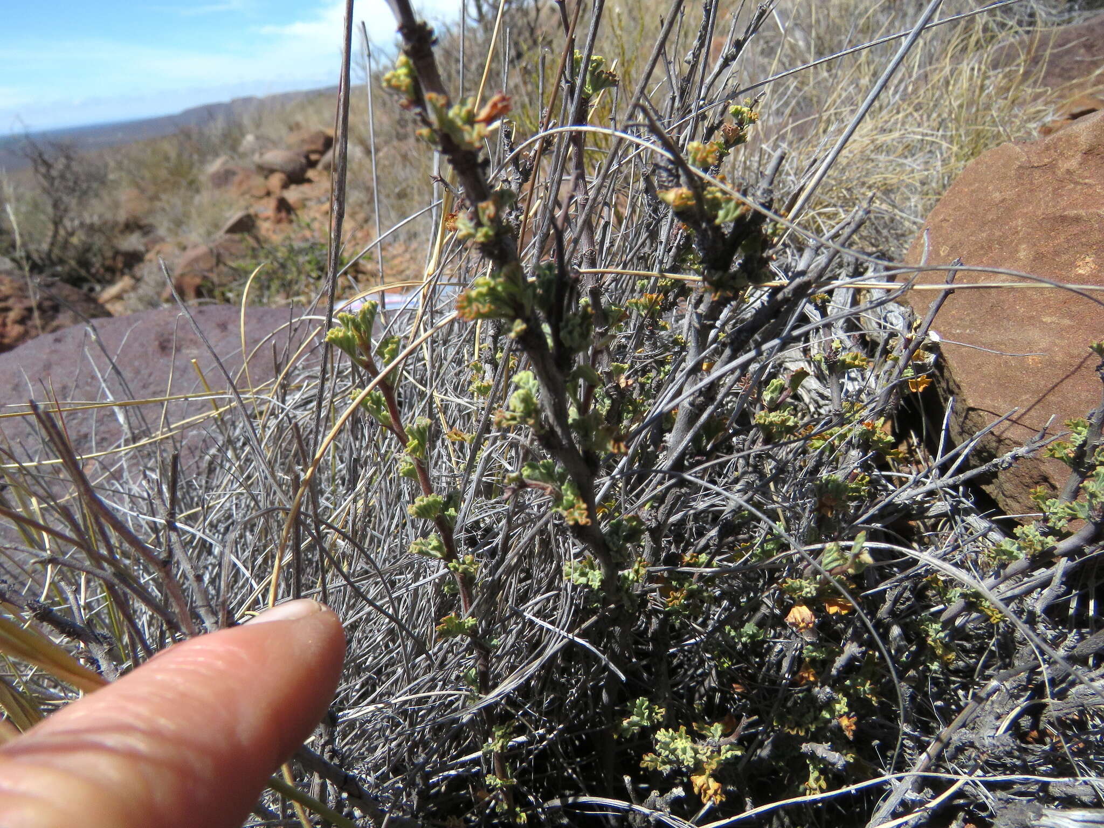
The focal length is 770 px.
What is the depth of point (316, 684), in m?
0.645
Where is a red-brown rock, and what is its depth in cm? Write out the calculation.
Position in the image: (205, 266)
Opposite edges: (161, 296), (244, 241)
Size in pixels = √((244 − 161)² + (296 − 241)²) = 100 px
Real size ≈ 38.0 cm
Depth = focal length × real size ÷ size in pixels = 770 × 38.0 ÷ 100 = 292.6 cm
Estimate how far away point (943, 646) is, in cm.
73.1
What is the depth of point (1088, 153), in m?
1.003
